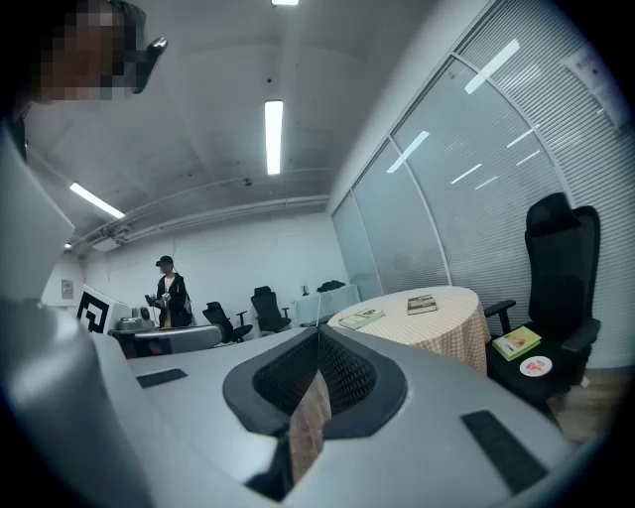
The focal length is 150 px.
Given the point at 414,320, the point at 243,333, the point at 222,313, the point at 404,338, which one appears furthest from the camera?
the point at 222,313

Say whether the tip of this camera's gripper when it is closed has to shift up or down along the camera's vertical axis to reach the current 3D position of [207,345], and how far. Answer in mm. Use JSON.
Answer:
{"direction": "down", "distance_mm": 54}

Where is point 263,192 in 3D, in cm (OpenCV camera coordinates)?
(-133.2, -143.7, 333.2)

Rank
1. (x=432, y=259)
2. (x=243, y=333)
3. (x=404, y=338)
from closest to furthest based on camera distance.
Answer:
(x=404, y=338)
(x=432, y=259)
(x=243, y=333)

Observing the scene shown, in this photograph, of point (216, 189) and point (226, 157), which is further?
point (216, 189)

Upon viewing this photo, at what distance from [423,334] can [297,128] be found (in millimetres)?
3202

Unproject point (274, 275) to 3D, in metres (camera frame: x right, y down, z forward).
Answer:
(-0.956, 0.474, 3.112)

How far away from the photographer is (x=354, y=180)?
219.6 cm

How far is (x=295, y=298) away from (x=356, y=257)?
1531 mm

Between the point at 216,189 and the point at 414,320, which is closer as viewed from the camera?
the point at 414,320

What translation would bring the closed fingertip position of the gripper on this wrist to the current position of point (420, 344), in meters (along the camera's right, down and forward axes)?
(0.385, 0.291, 0.344)

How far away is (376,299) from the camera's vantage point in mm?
1348

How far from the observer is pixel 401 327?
0.62 m

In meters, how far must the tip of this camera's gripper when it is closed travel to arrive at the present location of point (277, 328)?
2.67

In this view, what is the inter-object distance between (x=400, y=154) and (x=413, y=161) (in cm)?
19.5

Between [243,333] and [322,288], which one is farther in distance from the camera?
[322,288]

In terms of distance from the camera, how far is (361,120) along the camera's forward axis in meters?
1.66

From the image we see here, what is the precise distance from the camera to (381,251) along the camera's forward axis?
2015mm

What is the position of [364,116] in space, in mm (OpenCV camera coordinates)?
(616, -1855, 1579)

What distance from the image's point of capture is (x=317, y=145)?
2.67 meters

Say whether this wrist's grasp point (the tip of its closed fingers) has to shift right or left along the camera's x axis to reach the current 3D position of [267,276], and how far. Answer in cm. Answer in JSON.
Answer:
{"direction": "left", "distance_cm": 109.4}

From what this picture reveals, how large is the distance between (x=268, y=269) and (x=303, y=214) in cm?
151.4

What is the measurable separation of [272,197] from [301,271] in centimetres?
186.5

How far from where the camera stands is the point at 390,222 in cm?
174.7

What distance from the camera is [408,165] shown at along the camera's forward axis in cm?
128.4

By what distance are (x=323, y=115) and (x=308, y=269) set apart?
299.8cm

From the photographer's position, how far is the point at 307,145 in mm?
2633
